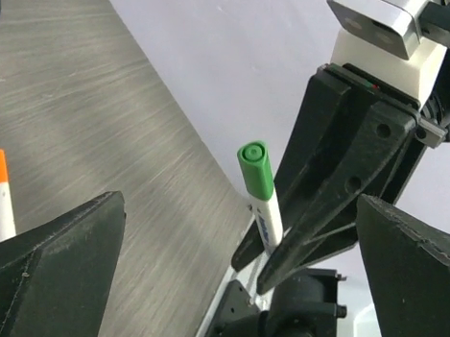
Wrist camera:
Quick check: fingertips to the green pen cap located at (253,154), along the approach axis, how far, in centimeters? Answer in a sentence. I'd say 2.3 cm.
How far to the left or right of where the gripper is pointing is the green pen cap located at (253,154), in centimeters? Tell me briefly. 0.5 cm right or so.
